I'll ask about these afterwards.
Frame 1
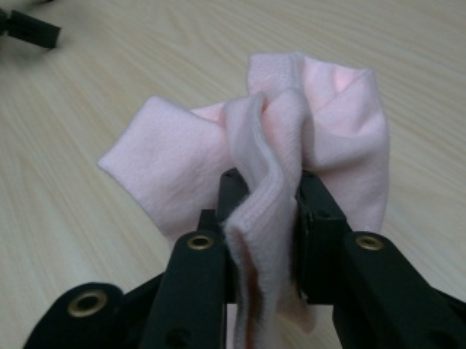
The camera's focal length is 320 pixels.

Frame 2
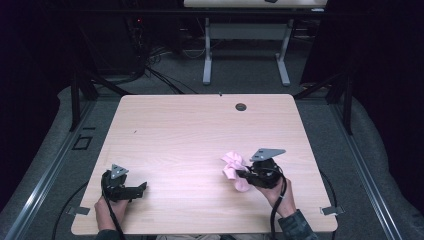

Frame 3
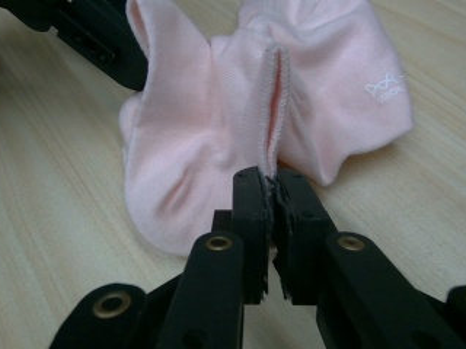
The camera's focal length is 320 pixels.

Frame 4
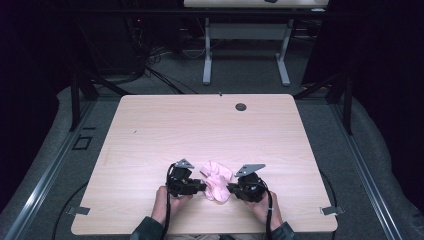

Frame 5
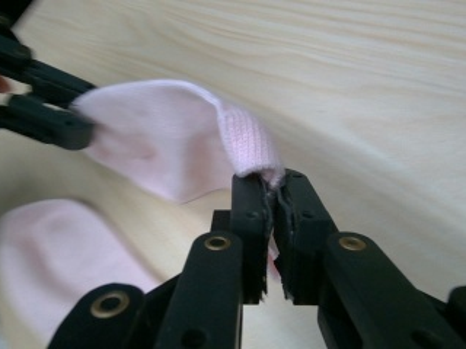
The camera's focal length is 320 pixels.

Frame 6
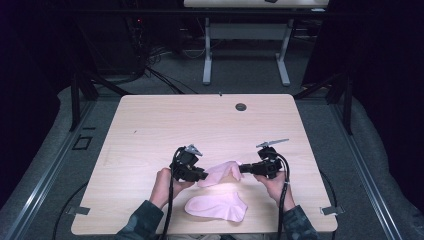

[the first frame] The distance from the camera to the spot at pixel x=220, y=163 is 104 mm.
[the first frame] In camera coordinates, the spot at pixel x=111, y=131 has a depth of 251 mm.
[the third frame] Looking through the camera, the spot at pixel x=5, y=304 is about 128 mm away.
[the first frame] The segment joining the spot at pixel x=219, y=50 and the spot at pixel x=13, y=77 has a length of 196 mm.
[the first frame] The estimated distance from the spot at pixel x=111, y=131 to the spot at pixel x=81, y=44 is 130 mm.
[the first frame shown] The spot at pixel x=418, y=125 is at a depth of 222 mm.
